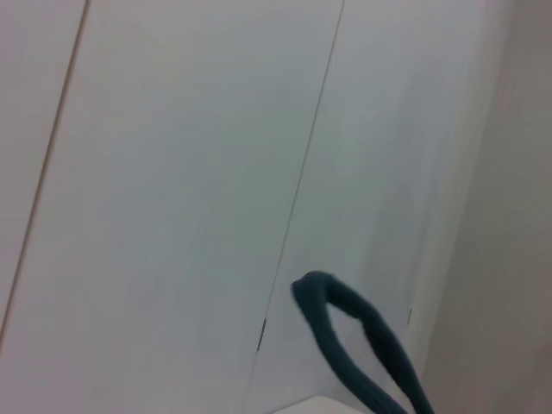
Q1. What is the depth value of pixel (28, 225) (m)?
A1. Close to 0.380 meters.

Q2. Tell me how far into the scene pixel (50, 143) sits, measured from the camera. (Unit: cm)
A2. Somewhere near 38.1 centimeters.

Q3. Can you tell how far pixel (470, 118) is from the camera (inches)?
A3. That's 59.1 inches.

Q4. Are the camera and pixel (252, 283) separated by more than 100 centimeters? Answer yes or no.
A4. no

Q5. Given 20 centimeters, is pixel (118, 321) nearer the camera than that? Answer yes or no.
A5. no

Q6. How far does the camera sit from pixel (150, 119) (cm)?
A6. About 46.1 centimeters from the camera.

